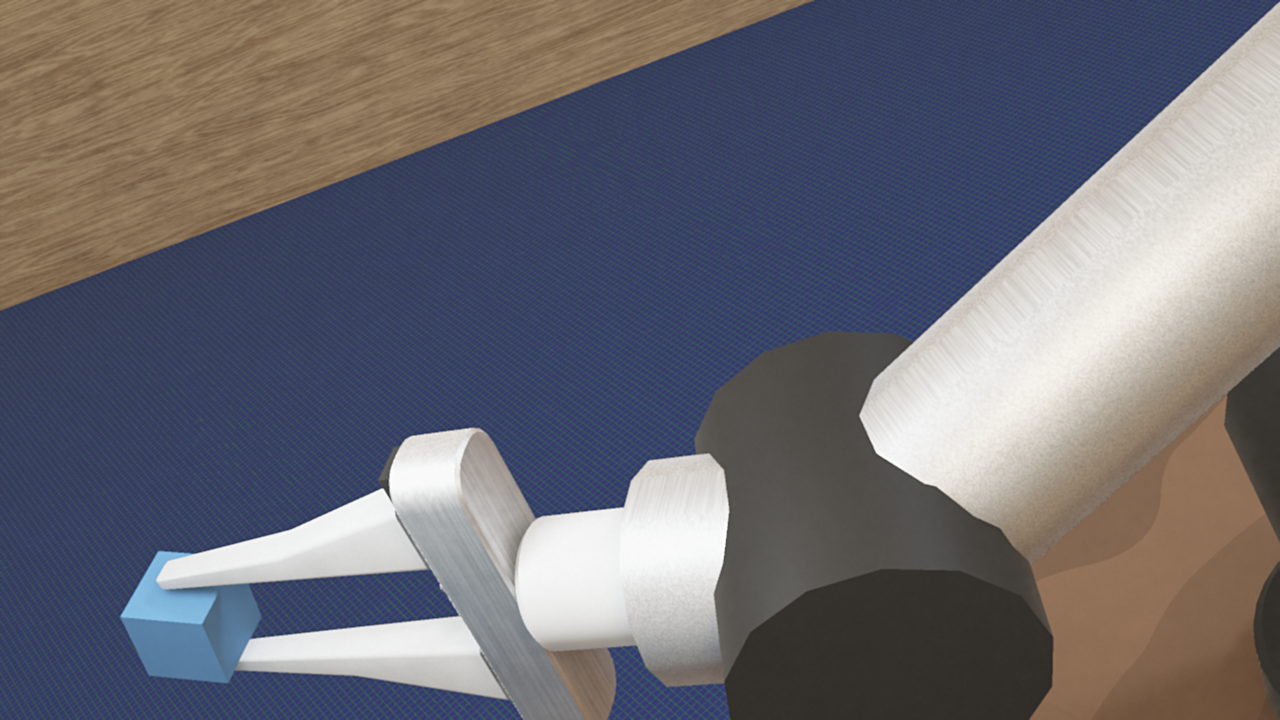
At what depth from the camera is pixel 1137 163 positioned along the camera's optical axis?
21.06 inches

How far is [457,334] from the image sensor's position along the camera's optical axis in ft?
8.041

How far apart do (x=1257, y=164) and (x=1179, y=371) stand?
0.064m

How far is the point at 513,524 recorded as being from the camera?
0.615 m

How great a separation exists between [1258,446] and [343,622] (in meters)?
1.558

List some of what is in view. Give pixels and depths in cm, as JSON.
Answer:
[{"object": "cube", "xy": [190, 626], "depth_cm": 66.5}]

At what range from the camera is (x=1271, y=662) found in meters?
0.743

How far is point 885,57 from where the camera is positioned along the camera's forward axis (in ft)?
8.403

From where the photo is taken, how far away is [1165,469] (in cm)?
88.6

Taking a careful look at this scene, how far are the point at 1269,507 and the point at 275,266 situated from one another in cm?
224.8

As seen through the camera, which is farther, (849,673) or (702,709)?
(702,709)

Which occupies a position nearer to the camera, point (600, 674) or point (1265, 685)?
point (600, 674)

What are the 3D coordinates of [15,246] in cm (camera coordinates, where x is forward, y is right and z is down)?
(292.6, -103.6, -18.8)

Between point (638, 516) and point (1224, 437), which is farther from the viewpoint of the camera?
point (1224, 437)

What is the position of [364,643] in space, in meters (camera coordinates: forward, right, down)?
(0.673, -0.105, 0.108)

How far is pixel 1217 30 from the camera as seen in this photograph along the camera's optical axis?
2.315 metres

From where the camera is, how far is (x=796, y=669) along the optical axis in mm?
533

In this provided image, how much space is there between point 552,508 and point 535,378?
253 mm
